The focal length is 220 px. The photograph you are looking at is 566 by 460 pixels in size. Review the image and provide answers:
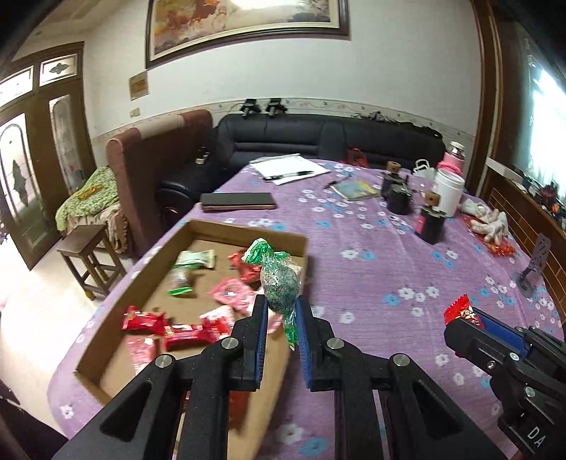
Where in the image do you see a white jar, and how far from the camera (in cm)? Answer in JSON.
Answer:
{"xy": [448, 190], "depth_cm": 40.5}

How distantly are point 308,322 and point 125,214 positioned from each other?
150.5cm

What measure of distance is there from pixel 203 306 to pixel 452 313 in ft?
0.846

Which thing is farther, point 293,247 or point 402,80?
point 402,80

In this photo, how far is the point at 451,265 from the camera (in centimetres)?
30.9

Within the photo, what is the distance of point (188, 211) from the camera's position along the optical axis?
49.68 inches

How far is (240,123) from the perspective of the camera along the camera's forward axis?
4.696 ft

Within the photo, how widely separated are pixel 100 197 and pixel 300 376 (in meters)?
2.101

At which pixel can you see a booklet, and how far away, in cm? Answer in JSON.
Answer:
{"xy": [356, 189], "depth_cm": 52.5}

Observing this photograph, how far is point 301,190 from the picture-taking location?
0.527 metres

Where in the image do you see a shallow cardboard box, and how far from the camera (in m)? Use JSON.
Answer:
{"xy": [212, 229], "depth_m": 0.346}

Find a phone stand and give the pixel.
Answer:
[534,265]

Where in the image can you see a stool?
(90, 262)

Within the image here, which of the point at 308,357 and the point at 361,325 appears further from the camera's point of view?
the point at 361,325

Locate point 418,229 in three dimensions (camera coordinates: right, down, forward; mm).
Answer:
(275, -29, 368)

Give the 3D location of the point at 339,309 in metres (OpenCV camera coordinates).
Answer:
(0.074, 0.082, 0.257)

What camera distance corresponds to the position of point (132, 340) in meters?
0.194

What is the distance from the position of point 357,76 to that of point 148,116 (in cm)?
206.4

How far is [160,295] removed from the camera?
0.264m

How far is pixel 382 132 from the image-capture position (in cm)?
126.4

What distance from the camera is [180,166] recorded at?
54.64 inches

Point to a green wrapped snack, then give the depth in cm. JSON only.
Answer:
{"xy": [278, 279], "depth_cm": 11.8}

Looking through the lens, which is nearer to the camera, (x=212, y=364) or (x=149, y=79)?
(x=212, y=364)
